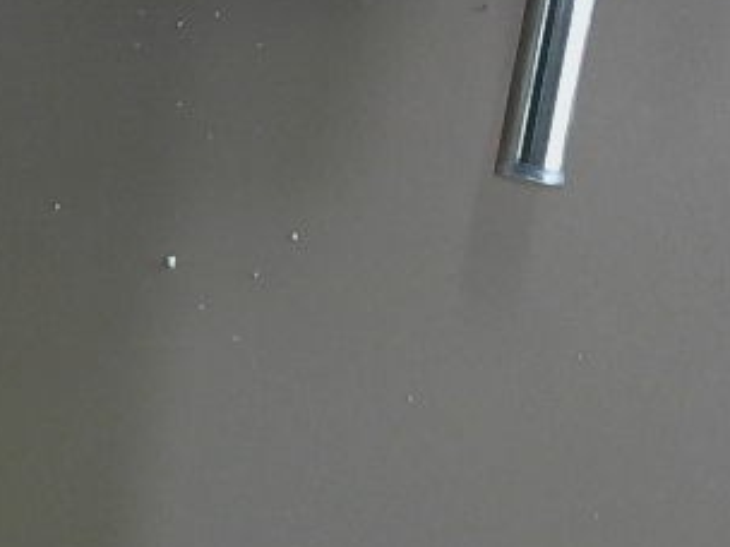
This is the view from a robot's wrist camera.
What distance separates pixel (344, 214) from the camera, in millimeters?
339 millimeters.
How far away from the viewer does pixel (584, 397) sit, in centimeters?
34.9 centimeters.
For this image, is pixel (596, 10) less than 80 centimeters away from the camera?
Yes.
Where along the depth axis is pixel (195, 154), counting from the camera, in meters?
0.335 meters.
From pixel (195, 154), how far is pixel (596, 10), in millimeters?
129 millimeters.
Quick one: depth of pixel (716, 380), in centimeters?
34.9 centimeters.
